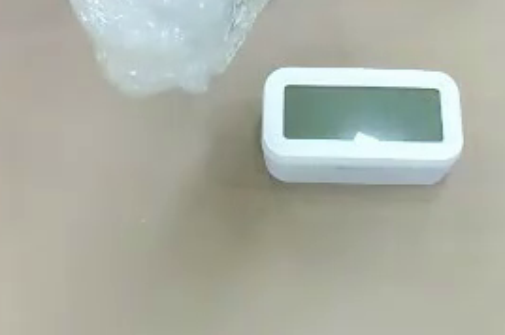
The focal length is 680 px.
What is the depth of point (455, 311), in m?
0.440
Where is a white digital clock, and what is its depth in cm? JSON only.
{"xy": [340, 125], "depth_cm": 44.6}
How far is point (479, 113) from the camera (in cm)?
48.3
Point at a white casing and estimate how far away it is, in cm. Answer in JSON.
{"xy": [364, 162], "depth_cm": 44.0}
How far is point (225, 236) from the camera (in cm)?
47.8
